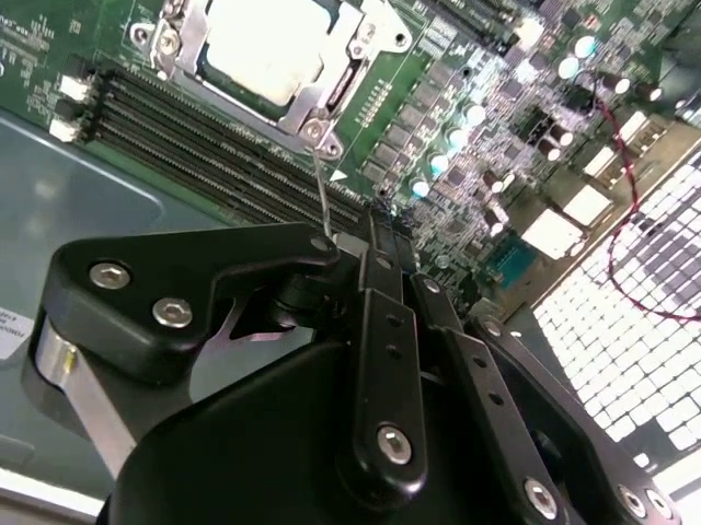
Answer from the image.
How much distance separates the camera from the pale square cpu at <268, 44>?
around 17.6cm
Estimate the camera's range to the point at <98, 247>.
around 7.5cm
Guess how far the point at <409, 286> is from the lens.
around 12.1cm
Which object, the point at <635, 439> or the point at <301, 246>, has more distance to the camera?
the point at <635, 439>
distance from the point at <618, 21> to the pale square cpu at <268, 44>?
around 14.3cm
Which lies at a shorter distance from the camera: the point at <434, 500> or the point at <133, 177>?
the point at <434, 500>
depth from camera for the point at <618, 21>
around 17.6cm
